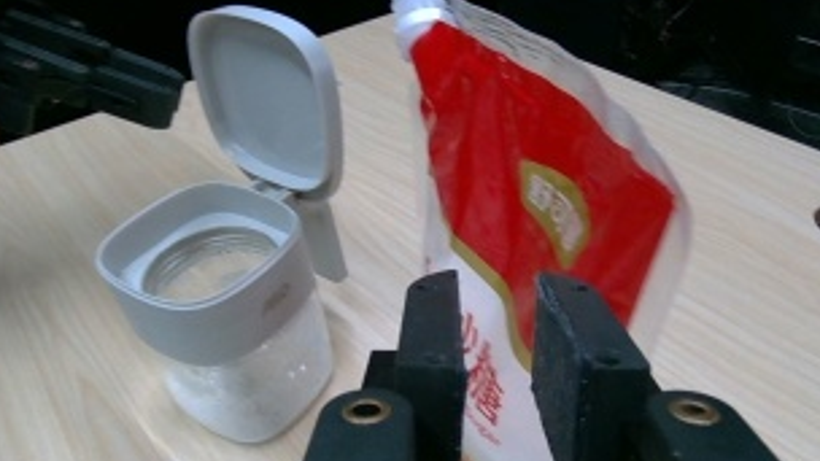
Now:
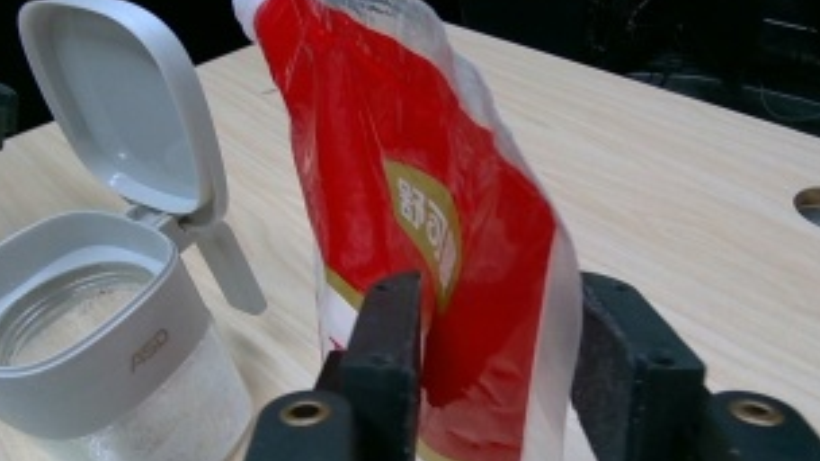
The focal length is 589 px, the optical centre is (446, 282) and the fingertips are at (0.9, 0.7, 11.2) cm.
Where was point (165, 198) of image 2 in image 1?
[284, 175]
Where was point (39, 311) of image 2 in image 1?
[177, 260]
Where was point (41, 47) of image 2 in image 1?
[202, 46]
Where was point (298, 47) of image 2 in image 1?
[451, 73]
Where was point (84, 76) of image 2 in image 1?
[233, 72]
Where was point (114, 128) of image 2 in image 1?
[250, 115]
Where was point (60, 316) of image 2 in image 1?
[189, 268]
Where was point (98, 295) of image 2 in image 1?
[220, 253]
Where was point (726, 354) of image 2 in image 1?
[745, 344]
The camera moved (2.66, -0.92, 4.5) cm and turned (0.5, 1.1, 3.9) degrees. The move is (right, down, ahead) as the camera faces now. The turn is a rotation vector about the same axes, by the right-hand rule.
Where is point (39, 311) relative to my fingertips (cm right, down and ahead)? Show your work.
In image 1: (177, 260)
Lens distortion: small
With the camera's turn undone = (177, 260) rotated by (-0.5, -1.1, -3.9) degrees = (163, 284)
Disparity in x = 163 − 39 = 124 px
Pixels from centre = 163 − 446 = -283 px
Depth = (focal length × move right − pixels from centre × move ahead) ÷ disparity = (589 × 2.66 − (-283) × 4.5) ÷ 124 = (1566.74 − (-1273.5)) ÷ 124 = 2840.24 ÷ 124 = 22.9 cm
Right of the camera ≈ -16.0 cm
Down from the camera ≈ 1.1 cm
Offset = (right, down, depth) − fingertips = (-16.0, 1.1, 22.9) − (0.9, 0.7, 11.2) = (-16.9, 0.4, 11.7) cm
Between the fingers? no
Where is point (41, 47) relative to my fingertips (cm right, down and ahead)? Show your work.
In image 1: (202, 46)
Lens distortion: small
With the camera's turn undone = (202, 46) rotated by (-0.5, -1.1, -3.9) degrees = (174, 68)
Disparity in x = 174 − 41 = 133 px
Pixels from centre = 174 − 446 = -272 px
Depth = (focal length × move right − pixels from centre × move ahead) ÷ disparity = (589 × 2.66 − (-272) × 4.5) ÷ 133 = (1566.74 − (-1224)) ÷ 133 = 2790.74 ÷ 133 = 21.0 cm
Right of the camera ≈ -14.6 cm
Down from the camera ≈ -8.5 cm
Offset = (right, down, depth) − fingertips = (-14.6, -8.5, 21.0) − (0.9, 0.7, 11.2) = (-15.5, -9.2, 9.8) cm
Between the fingers? no
